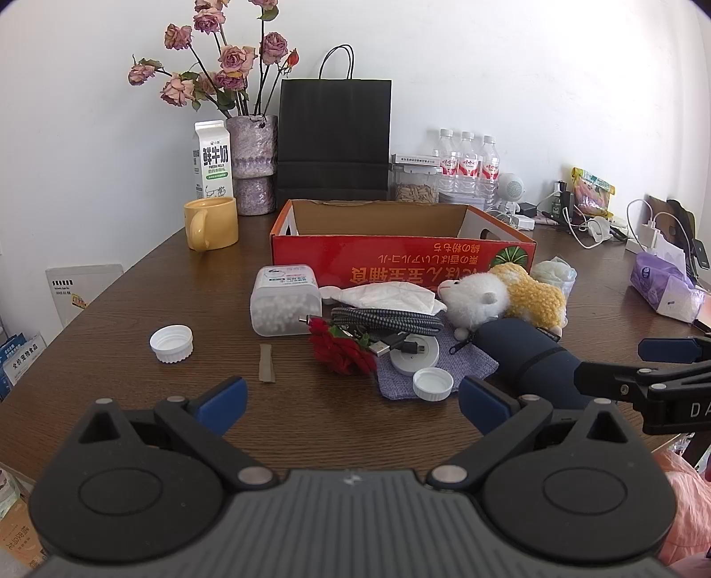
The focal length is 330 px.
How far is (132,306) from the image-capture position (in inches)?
13.57

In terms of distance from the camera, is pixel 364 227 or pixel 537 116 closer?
pixel 364 227

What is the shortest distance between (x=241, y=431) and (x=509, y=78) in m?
1.01

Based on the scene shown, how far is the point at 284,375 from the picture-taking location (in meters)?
0.26

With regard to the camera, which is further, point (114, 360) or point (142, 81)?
point (142, 81)

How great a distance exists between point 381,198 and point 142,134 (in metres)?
0.70

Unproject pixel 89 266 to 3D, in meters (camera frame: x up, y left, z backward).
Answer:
(0.106, 0.901, -0.865)

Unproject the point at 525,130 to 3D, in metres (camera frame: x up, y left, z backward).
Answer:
(0.481, -0.499, -0.781)

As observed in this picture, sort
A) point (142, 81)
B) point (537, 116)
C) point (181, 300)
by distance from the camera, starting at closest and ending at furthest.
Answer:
point (181, 300)
point (142, 81)
point (537, 116)

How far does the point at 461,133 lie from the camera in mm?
773

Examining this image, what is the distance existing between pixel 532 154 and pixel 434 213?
1.721ft

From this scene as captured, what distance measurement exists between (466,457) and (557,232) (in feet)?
2.92

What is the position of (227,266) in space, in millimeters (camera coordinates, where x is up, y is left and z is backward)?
(45, 184, -462)

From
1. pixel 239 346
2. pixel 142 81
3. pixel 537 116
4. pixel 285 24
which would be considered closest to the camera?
pixel 239 346

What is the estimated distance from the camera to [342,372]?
250 mm

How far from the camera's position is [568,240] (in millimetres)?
691

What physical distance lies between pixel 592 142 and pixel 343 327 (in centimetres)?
109.6

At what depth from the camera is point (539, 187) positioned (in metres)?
0.86

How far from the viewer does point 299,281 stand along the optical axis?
1.023 ft

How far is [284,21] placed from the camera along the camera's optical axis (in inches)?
24.36

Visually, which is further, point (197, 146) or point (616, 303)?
point (197, 146)

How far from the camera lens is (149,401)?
215mm

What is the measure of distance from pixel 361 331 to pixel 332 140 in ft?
1.92
